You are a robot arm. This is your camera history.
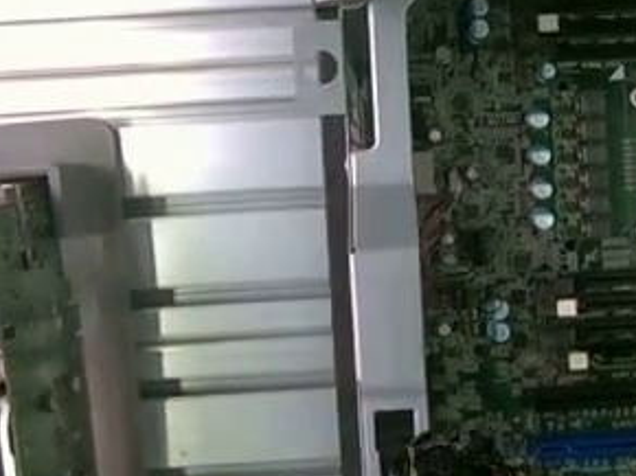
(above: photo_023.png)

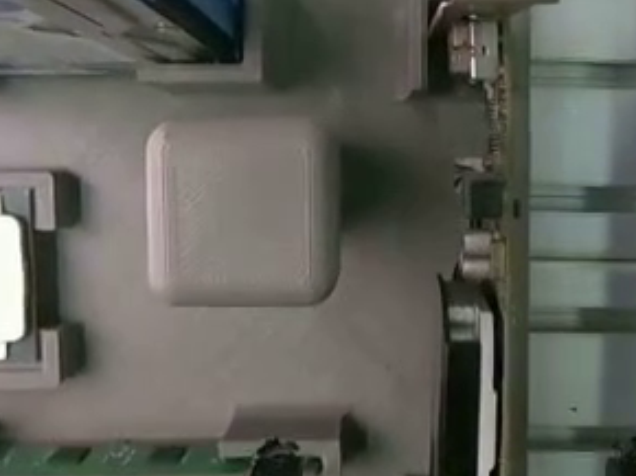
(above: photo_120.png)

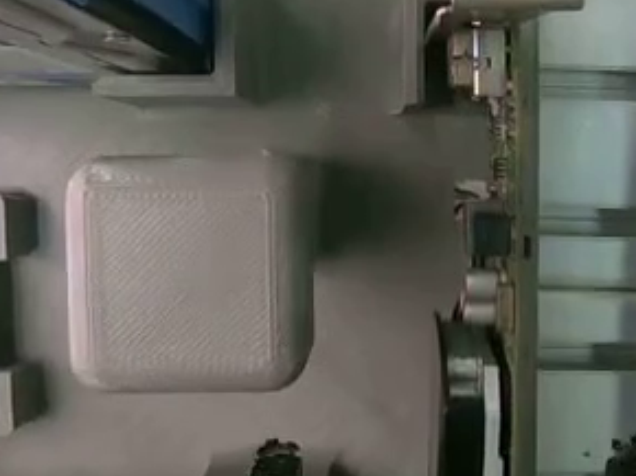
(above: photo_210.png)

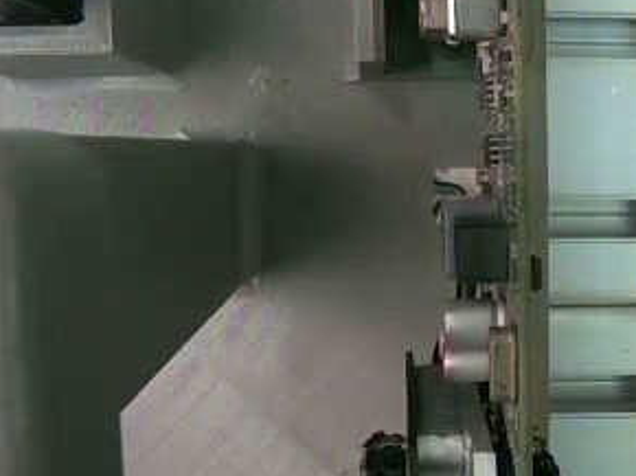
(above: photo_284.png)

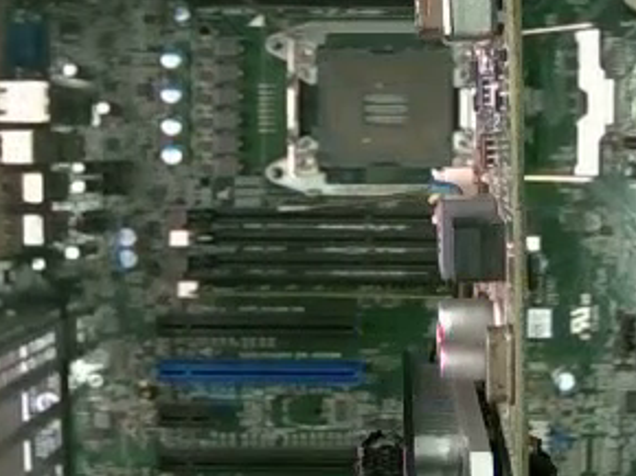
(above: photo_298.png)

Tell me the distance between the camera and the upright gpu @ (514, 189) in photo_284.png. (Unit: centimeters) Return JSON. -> {"result_cm": 11.2}
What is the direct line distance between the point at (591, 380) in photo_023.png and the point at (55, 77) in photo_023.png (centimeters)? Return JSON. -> {"result_cm": 26.3}
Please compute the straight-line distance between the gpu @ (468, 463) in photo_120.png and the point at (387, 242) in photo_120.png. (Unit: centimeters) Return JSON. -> {"result_cm": 9.0}
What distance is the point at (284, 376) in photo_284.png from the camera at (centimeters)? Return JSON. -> {"result_cm": 18.9}
